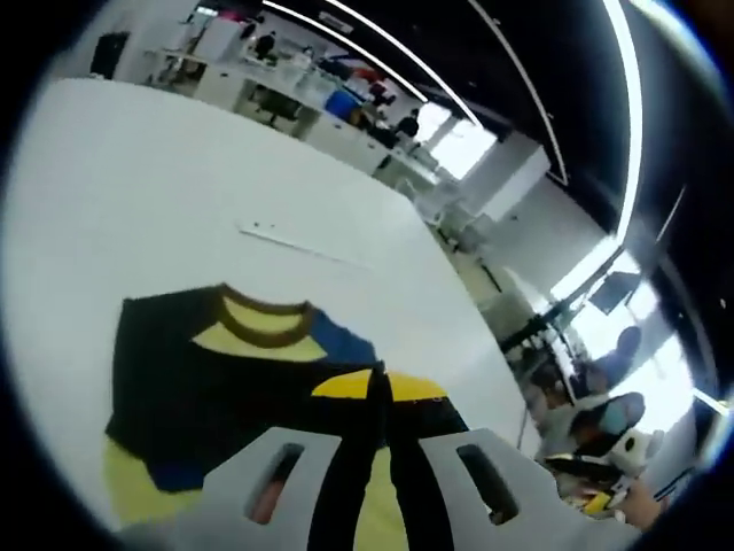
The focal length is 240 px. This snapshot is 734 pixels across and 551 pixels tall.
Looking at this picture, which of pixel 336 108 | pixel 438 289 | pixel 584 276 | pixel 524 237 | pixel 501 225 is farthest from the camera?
pixel 501 225

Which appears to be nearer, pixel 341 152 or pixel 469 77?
pixel 341 152

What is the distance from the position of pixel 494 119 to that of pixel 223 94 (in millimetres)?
5334

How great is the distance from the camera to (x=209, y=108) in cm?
54.0

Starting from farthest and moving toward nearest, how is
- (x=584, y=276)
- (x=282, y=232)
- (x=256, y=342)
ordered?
(x=584, y=276), (x=282, y=232), (x=256, y=342)

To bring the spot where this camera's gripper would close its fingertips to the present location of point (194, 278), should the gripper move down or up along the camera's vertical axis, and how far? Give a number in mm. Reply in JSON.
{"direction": "up", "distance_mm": 40}

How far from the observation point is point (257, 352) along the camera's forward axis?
0.775ft

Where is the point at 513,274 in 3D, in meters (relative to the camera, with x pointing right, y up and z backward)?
(1.378, -0.054, -2.194)

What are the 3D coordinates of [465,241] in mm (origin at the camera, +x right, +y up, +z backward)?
(1328, 421, -3500)

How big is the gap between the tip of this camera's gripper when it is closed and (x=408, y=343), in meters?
0.318

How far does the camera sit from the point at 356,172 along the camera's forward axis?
0.944 m

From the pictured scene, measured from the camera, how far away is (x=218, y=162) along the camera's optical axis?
0.409 metres

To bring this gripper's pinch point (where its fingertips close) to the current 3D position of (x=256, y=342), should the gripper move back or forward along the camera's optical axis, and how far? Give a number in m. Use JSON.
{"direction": "forward", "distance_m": 0.119}

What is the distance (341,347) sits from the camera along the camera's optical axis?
0.320 meters

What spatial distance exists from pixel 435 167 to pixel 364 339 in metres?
4.770

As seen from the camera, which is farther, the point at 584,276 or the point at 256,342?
the point at 584,276

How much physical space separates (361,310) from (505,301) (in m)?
2.013

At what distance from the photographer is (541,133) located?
3.102 meters

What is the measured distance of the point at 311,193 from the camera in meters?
0.577

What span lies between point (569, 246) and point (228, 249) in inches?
201.48

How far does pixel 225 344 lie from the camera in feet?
0.706

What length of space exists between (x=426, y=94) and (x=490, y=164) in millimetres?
4811

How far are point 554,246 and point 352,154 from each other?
161.66 inches

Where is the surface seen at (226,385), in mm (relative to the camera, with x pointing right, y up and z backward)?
(-149, -114, -187)

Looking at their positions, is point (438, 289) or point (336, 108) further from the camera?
point (336, 108)

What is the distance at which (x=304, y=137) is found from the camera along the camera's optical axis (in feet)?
6.558

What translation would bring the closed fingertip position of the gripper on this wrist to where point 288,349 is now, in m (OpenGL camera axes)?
(-0.103, -0.045, -0.142)
